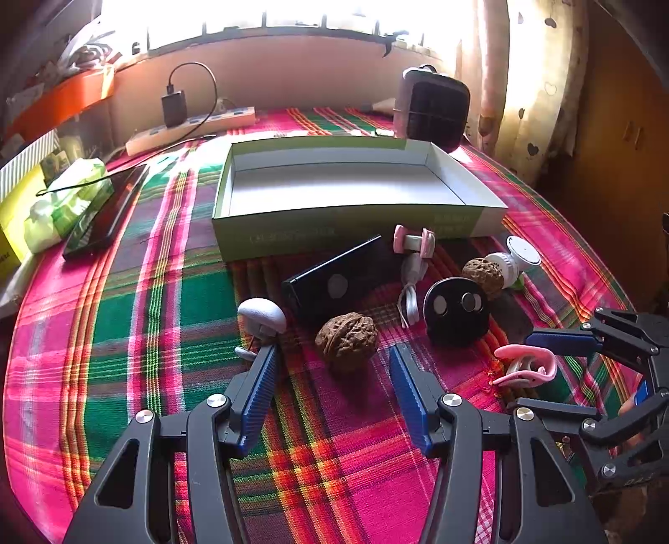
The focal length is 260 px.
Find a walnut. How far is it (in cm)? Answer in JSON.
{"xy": [347, 341], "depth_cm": 11.2}
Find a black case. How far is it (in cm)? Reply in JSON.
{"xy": [335, 285], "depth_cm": 13.6}
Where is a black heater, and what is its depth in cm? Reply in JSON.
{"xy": [435, 109], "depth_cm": 29.1}
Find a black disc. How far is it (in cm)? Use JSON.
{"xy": [456, 310], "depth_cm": 13.6}
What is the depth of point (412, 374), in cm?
9.1
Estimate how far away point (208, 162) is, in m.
0.27
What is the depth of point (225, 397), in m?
0.07
